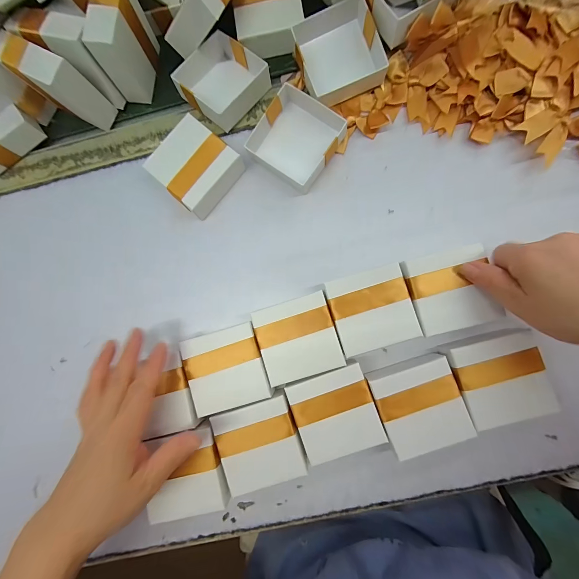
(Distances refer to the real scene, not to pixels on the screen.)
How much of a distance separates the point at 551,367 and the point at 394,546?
201 millimetres

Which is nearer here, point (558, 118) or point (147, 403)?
point (147, 403)

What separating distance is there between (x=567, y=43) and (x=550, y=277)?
8.96 inches

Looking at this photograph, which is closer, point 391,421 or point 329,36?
point 391,421

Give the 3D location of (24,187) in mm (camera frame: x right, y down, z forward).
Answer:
(-290, -112, 308)

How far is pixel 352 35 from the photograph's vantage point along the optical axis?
0.28 meters

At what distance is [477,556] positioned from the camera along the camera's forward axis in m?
0.22

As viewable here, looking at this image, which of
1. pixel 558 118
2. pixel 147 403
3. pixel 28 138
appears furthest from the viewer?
pixel 28 138

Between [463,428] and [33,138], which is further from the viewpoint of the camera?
[33,138]

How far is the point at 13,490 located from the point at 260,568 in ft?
1.07

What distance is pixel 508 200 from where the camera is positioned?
0.896ft

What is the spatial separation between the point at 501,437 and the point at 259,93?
408 mm

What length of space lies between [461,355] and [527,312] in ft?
0.20

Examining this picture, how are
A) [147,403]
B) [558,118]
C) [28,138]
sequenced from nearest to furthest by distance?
[147,403]
[558,118]
[28,138]

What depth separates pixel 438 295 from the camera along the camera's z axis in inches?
9.75

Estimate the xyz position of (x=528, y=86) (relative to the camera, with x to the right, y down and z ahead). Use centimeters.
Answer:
(21.1, -17.9, 24.9)

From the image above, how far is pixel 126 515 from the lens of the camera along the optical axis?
20.3cm

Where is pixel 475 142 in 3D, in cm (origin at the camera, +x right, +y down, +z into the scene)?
(18.0, -14.2, 27.2)

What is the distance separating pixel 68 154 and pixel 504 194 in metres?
0.46

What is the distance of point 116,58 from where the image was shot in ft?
0.85

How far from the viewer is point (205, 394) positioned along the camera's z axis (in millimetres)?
255

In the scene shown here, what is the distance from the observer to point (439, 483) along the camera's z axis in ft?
0.85

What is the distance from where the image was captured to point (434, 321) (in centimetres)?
24.5
